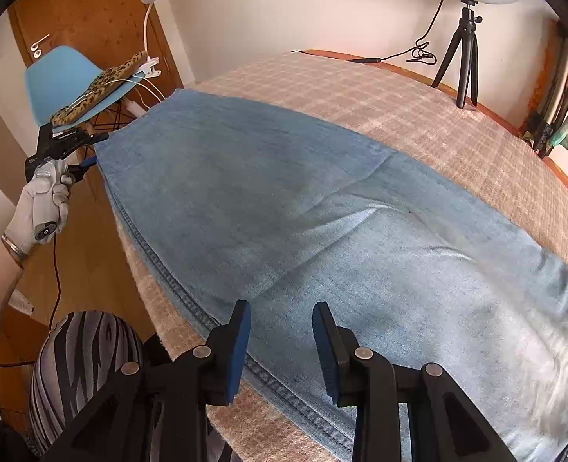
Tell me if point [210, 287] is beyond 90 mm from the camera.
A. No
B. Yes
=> B.
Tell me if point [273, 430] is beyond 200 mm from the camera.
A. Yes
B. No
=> B.
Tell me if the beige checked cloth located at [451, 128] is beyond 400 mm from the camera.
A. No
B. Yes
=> A.
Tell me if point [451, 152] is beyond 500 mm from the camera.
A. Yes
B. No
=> B.
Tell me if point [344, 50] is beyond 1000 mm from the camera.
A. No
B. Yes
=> A.
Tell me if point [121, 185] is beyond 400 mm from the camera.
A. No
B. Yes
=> A.
